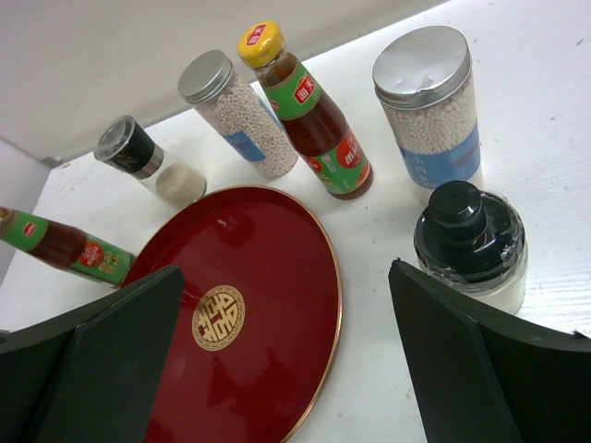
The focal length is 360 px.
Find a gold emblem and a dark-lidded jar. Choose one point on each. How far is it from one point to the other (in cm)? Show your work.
Gold emblem: at (218, 316), depth ≈ 39.1 cm
Dark-lidded jar: at (471, 245), depth ≈ 19.2 cm
Offset across the image ≈ 19.8 cm
Depth offset = 39.1 - 19.2 = 19.9 cm
Straight-line distance = √(offset across the image² + depth offset²) = √(19.8² + 19.9²) = 28.1 cm
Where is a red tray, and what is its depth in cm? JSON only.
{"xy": [253, 346], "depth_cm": 35.5}
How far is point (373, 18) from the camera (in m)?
0.499
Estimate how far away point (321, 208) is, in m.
0.395
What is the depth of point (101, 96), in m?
0.645
